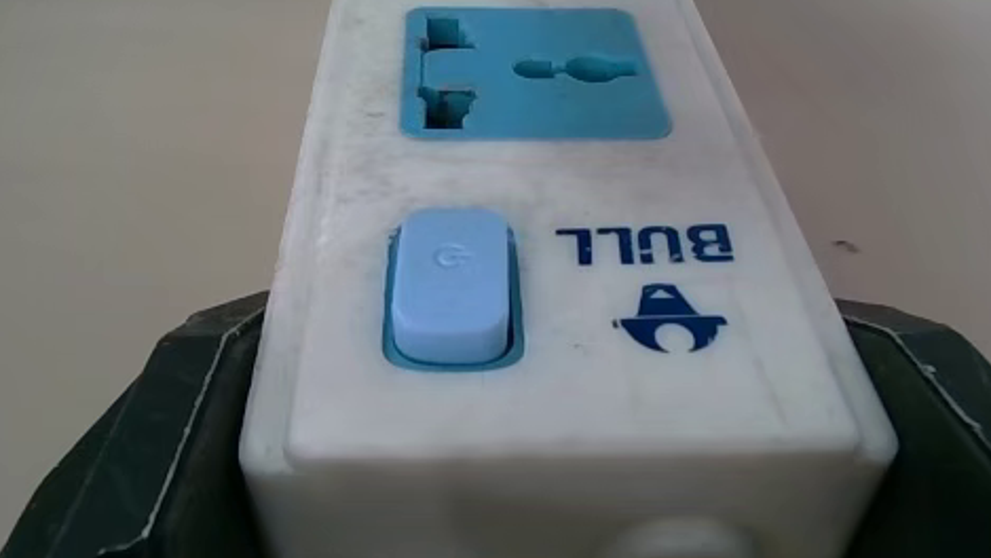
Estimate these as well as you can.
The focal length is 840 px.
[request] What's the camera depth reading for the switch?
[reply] ~75mm
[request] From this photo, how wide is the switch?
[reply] ~10mm
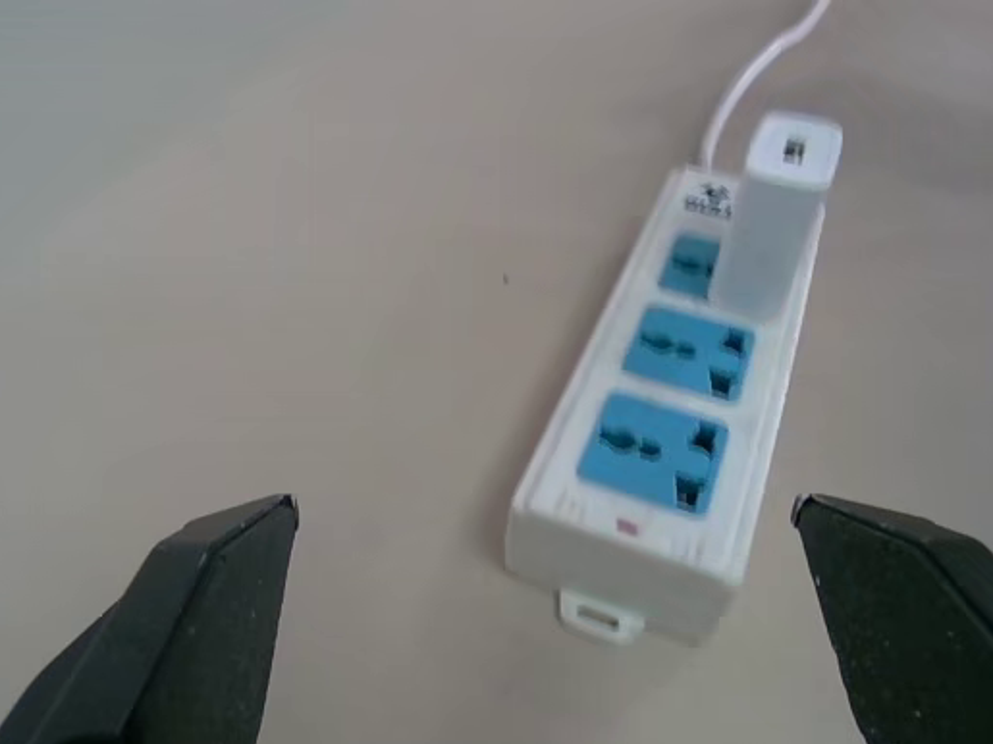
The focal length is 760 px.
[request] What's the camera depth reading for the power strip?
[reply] ~188mm
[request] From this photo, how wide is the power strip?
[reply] ~56mm
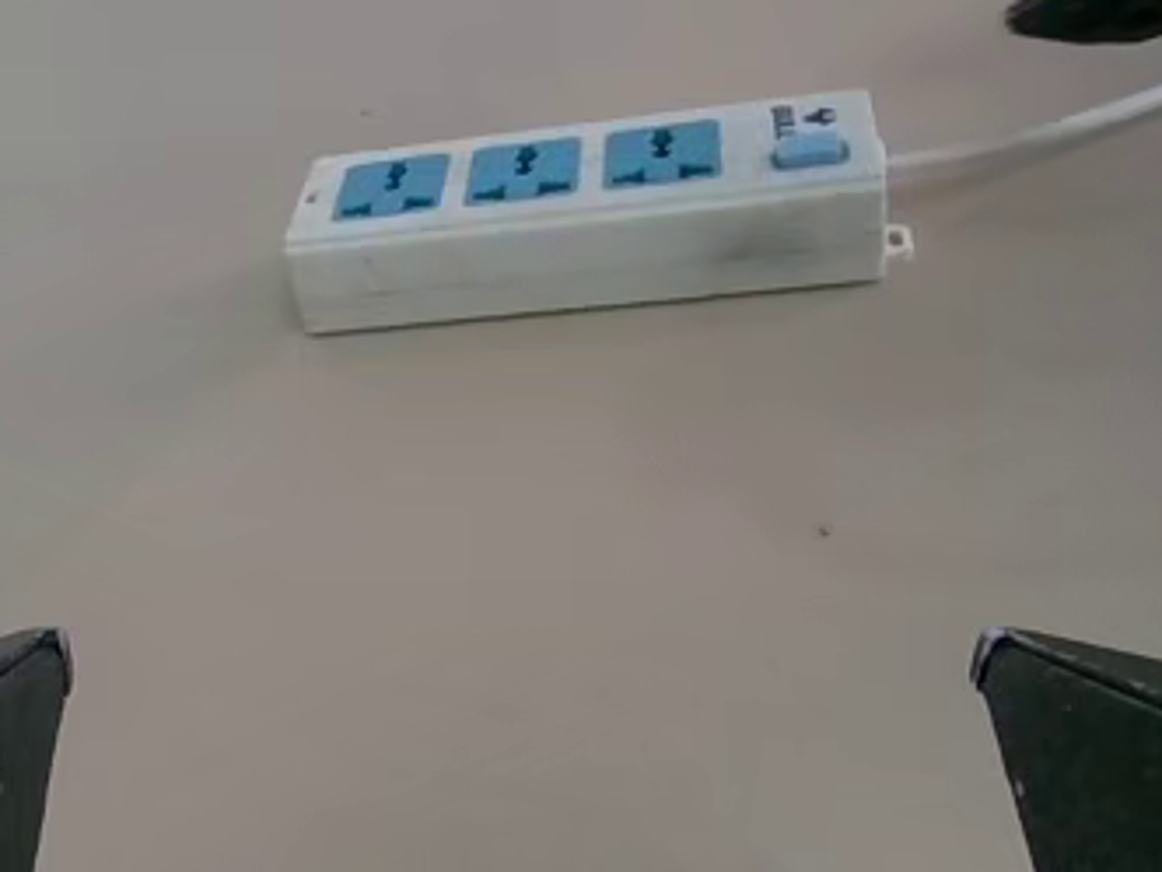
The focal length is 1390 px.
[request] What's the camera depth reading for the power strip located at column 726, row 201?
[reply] ~381mm
